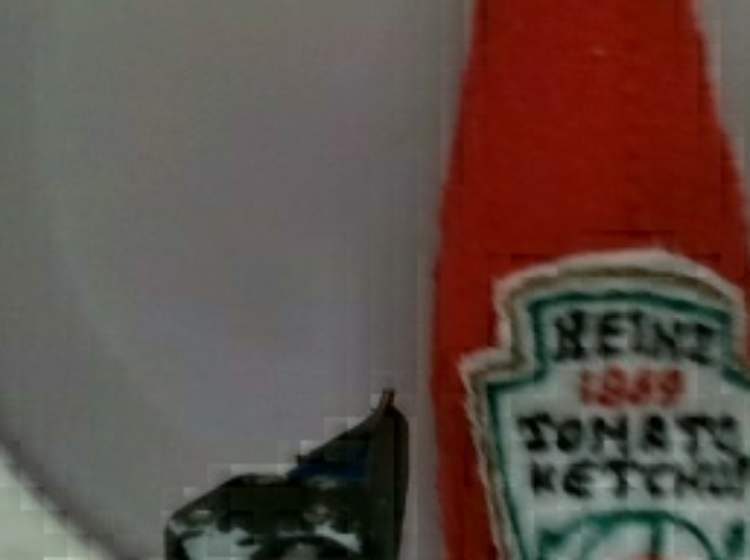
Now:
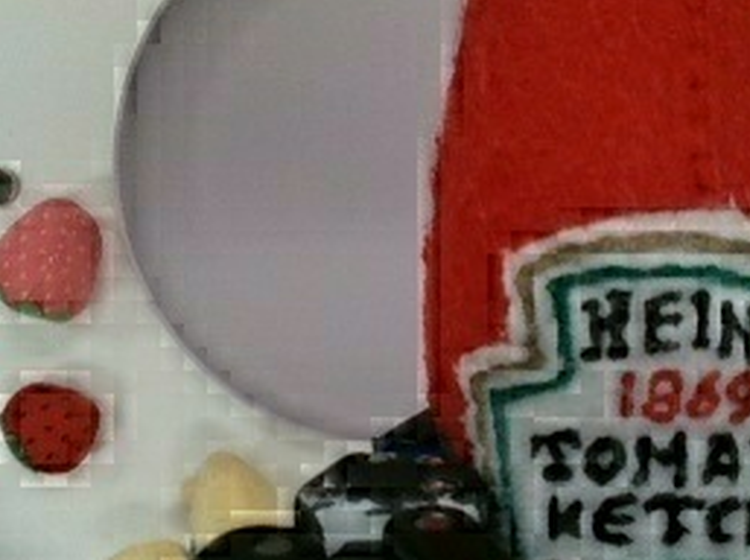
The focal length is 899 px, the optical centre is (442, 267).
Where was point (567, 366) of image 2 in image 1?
moved
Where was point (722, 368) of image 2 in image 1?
moved
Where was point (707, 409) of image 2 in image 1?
moved
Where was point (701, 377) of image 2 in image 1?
moved
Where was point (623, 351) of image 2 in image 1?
moved
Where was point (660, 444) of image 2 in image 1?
moved
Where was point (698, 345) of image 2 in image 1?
moved
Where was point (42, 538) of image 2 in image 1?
out of view
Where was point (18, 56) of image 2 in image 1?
out of view
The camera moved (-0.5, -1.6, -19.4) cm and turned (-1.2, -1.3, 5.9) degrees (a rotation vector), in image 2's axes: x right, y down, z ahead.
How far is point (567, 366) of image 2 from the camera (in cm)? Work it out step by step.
In image 1: it moved, so can't triangulate
Depth ≈ 13.4 cm
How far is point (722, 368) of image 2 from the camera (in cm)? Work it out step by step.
In image 1: it moved, so can't triangulate
Depth ≈ 13.1 cm
